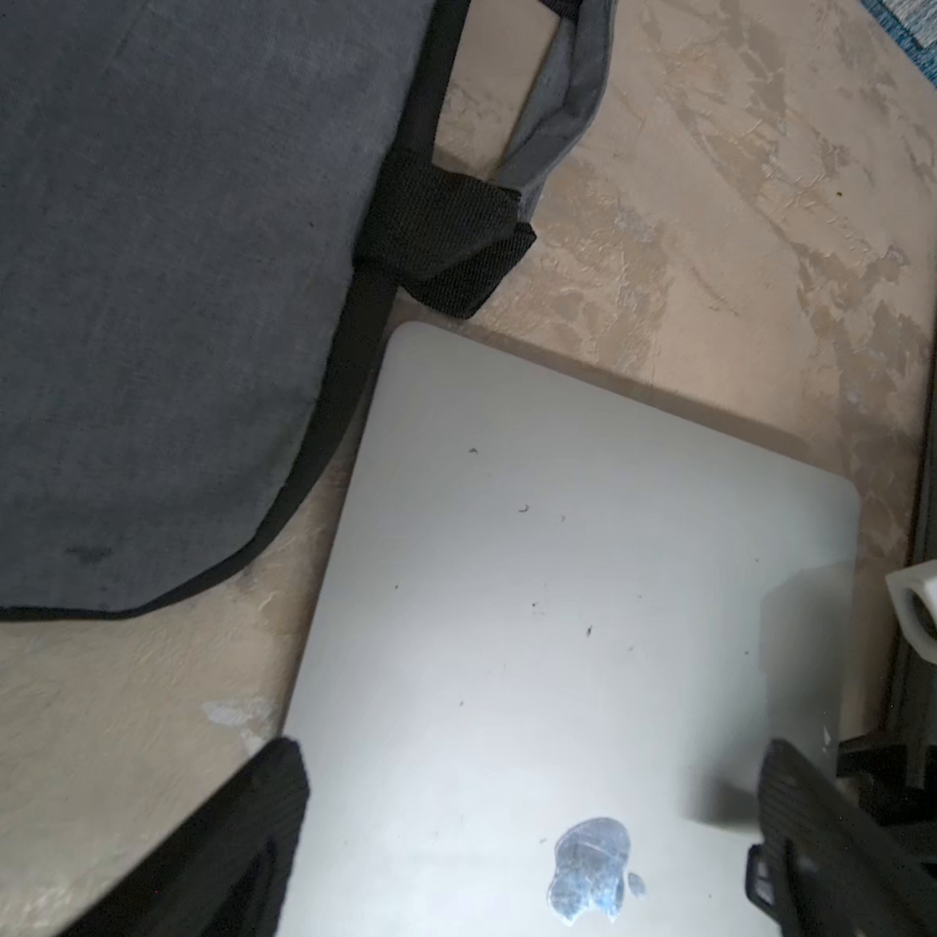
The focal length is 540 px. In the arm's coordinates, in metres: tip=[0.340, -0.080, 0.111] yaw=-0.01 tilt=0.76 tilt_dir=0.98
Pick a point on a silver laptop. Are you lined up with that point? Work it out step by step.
Silver laptop: pixel (579, 626)
Where the gripper would land if it went straight down: (415, 674)
Offset right in the image ≈ 0.060 m
Offset up in the image ≈ 0.011 m
Image right, in the arm's axes = (cos(yaw), sin(yaw)) = (cos(-0.01), sin(-0.01)) = (1.000, -0.010)
Image up, in the arm's axes = (-sin(yaw), cos(yaw)) = (0.010, 1.000)
Move = offset right × image right + offset up × image up = 0.060 × (1.000, -0.010) + 0.011 × (0.010, 1.000) = (0.060, 0.010) m
Target = tip + move = (0.340, -0.080) + (0.060, 0.010) = (0.400, -0.070) m
Length of the move = √(0.060² + 0.010²) = 0.061 m
Lined up (within 0.02 m)? 0.061 ≥ 0.02, so no
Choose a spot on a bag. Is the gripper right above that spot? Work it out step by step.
Bag: pixel (126, 204)
Where the gripper would land if it went straight down: (415, 674)
Offset right in the image ≈ -0.080 m
Offset up in the image ≈ 0.116 m
Image right, in the arm's axes = (cos(yaw), sin(yaw)) = (cos(-0.01), sin(-0.01)) = (1.000, -0.010)
Image up, in the arm's axes = (-sin(yaw), cos(yaw)) = (0.010, 1.000)
Move = offset right × image right + offset up × image up = -0.080 × (1.000, -0.010) + 0.116 × (0.010, 1.000) = (-0.079, 0.117) m
Target = tip + move = (0.340, -0.080) + (-0.079, 0.117) = (0.261, 0.037) m
Length of the move = √((-0.079)² + 0.117²) = 0.141 m
Lined up (within 0.02 m)? 0.141 ≥ 0.02, so no
